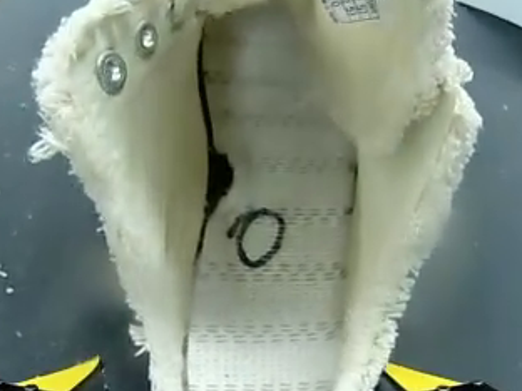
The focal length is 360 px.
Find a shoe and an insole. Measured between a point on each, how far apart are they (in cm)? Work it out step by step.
Shoe: at (263, 121), depth ≈ 15.8 cm
Insole: at (270, 271), depth ≈ 14.1 cm
Offset in the image plane ≈ 6.8 cm
Depth offset = 15.8 - 14.1 = 1.7 cm
Total distance = sqrt(offset in the image plane^2 + depth offset^2) = sqrt(6.8^2 + 1.7^2) = 7.0 cm
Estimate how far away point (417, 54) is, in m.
0.062
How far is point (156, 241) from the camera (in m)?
0.097
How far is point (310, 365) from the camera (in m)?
0.133
